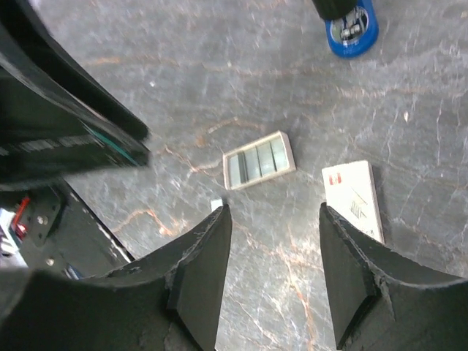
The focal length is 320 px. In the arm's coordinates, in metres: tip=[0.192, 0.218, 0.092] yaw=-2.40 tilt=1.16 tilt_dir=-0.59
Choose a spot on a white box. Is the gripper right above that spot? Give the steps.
White box: pixel (349, 179)
Going straight down, the gripper lands at: (332, 222)
Gap right in the picture ≈ 0.017 m
Gap up in the picture ≈ 0.026 m
Picture right, in the arm's axes = (cos(yaw), sin(yaw)) = (cos(-2.40), sin(-2.40)) = (-0.737, -0.675)
Picture up, in the arm's axes = (-sin(yaw), cos(yaw)) = (0.675, -0.737)
Move = gap right × picture right + gap up × picture up = 0.017 × (-0.737, -0.675) + 0.026 × (0.675, -0.737) = (0.005, -0.031) m
Target = tip + move = (0.192, 0.218) + (0.005, -0.031) = (0.197, 0.187) m
Length of the move = √(0.005² + (-0.031)²) = 0.031 m
Lined up (within 0.02 m)? 0.031 ≥ 0.02, so no
